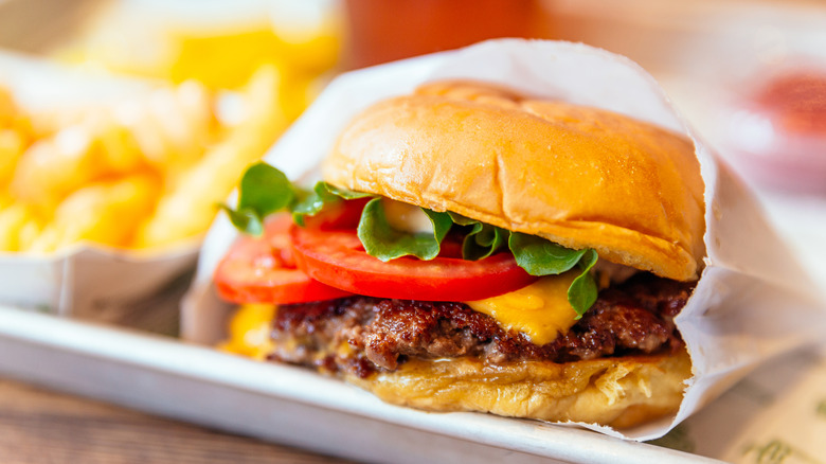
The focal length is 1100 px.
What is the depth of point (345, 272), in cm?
28.6
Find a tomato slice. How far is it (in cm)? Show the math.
Pixel: (402, 271)
Endpoints: (294, 256), (532, 282)
Size in the image = √((532 - 294)² + (282 - 256)²) = 239 px
Actual size ≈ 6.2 cm
Depth = focal length · actual size / size in the image = 1100 · 6.2 / 239 = 28.5 cm
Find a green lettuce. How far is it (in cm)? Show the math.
Pixel: (419, 245)
Endpoints: (241, 191), (591, 277)
Size in the image = √((591 - 241)² + (277 - 191)²) = 360 px
Actual size ≈ 9.5 cm
Depth = focal length · actual size / size in the image = 1100 · 9.5 / 360 = 29.0 cm
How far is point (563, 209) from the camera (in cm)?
26.9
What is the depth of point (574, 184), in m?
0.271
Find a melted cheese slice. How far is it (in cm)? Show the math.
Pixel: (506, 308)
Endpoints: (230, 334), (570, 305)
Size in the image = √((570 - 230)² + (334 - 305)²) = 341 px
Actual size ≈ 8.8 cm
Depth = focal length · actual size / size in the image = 1100 · 8.8 / 341 = 28.4 cm
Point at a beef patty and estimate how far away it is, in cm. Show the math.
Pixel: (473, 331)
Endpoints: (273, 340), (670, 321)
Size in the image = √((670 - 273)² + (340 - 321)²) = 397 px
Actual size ≈ 10.4 cm
Depth = focal length · actual size / size in the image = 1100 · 10.4 / 397 = 28.8 cm
